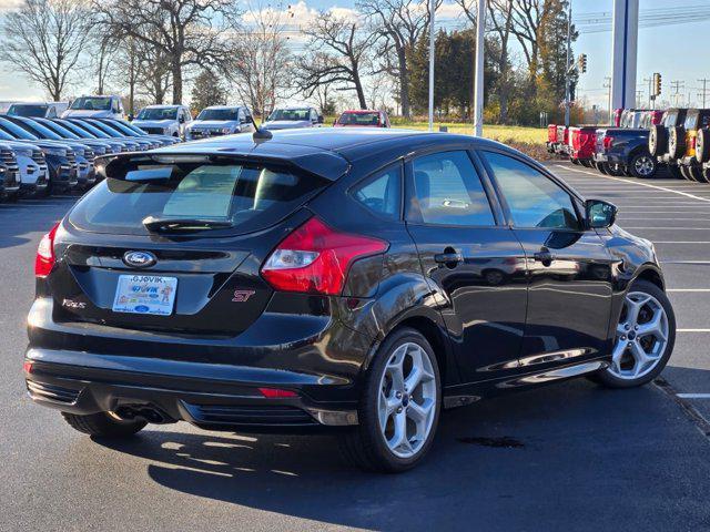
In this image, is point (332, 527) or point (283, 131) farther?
point (283, 131)

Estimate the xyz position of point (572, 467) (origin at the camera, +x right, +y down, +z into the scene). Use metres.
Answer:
(1.05, 0.97, 5.70)

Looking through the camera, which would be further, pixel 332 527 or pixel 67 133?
pixel 67 133

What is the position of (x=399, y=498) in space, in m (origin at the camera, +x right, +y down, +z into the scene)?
(0.20, 1.02, 5.18)

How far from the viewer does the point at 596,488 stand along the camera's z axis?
5348 millimetres

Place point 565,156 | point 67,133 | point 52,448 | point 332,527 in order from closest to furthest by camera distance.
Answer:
point 332,527, point 52,448, point 67,133, point 565,156

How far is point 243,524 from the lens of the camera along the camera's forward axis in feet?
15.9

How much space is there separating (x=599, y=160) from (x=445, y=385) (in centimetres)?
3156

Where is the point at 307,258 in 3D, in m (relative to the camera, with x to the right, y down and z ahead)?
(-0.20, -0.03, 5.04)

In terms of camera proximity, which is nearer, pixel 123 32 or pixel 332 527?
pixel 332 527

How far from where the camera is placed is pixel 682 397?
282 inches

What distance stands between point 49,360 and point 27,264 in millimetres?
9052

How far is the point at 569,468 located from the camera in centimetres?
568

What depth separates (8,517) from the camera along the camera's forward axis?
4934 millimetres

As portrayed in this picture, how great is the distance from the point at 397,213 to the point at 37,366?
1826mm

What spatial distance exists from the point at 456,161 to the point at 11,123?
23.0m

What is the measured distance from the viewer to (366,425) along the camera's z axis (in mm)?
5242

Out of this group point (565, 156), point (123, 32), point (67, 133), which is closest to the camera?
point (67, 133)

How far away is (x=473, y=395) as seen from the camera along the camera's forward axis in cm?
604

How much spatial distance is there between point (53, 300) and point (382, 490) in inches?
69.1

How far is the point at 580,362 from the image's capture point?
683 cm

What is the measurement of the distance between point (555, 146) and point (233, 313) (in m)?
40.1

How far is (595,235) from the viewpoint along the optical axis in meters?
6.96
